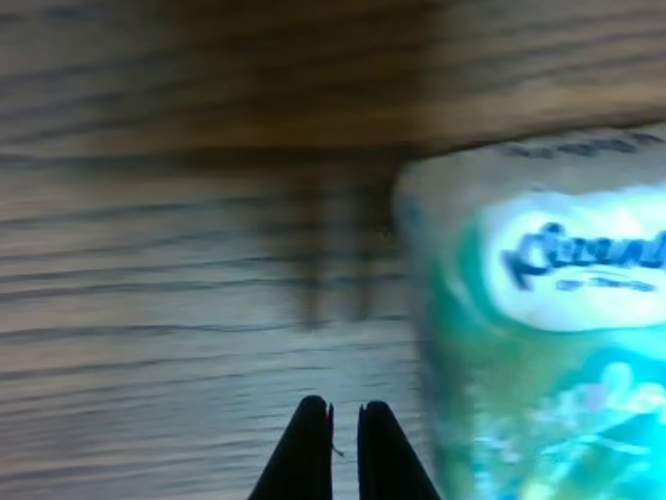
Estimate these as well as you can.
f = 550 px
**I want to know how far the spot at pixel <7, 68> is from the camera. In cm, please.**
Looks like 8.3 centimeters.

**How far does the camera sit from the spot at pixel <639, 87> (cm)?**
Maybe 8.9 centimeters.

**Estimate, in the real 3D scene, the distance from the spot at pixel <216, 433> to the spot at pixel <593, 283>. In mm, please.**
It's about 85 millimeters.

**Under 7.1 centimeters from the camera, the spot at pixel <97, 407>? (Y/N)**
N

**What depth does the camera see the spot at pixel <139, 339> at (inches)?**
It's about 4.3 inches away.

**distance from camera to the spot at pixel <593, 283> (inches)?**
3.0 inches, roughly.

